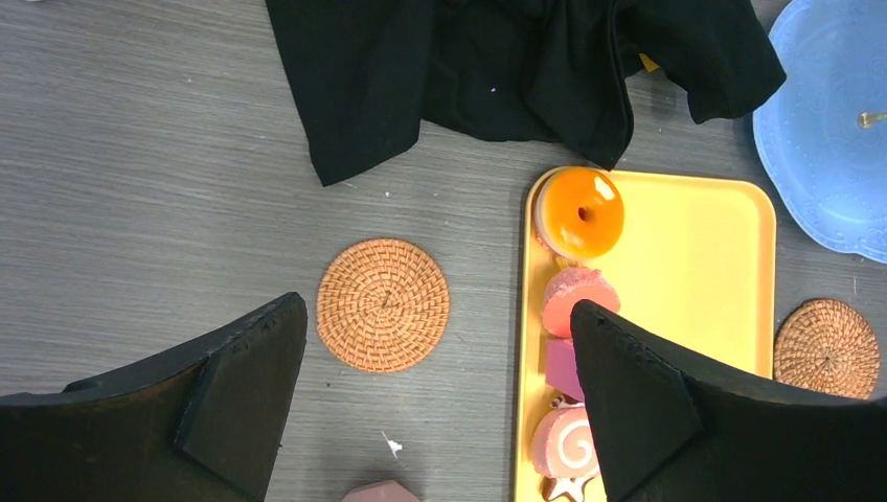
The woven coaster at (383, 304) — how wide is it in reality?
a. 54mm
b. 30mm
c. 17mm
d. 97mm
d

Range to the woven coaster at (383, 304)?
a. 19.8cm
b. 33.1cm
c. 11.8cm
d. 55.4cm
b

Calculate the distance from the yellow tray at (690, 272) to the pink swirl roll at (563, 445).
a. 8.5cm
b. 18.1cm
b

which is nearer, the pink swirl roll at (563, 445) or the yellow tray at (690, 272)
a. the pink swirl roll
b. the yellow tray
a

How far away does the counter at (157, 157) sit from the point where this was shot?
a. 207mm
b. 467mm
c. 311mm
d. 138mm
c

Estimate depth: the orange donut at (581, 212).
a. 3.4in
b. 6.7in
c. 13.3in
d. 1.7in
c

